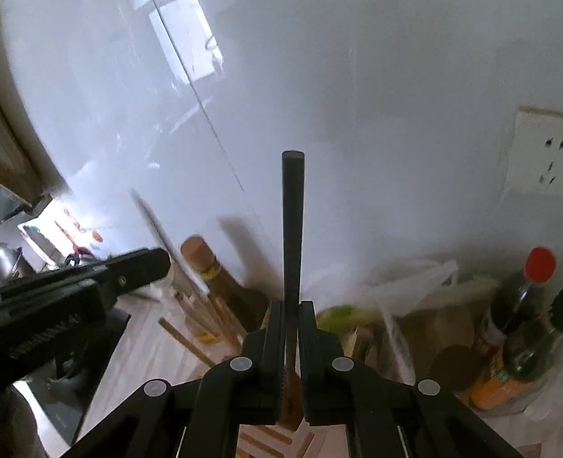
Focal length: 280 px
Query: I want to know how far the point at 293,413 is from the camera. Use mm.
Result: approx. 185 mm
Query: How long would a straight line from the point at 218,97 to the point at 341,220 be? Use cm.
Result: approx. 17.2 cm
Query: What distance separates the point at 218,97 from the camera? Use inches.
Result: approx. 8.6 in
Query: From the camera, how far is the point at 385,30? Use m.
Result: approx. 0.142 m
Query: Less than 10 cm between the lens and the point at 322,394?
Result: yes
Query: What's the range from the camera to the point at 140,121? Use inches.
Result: approx. 10.1 in
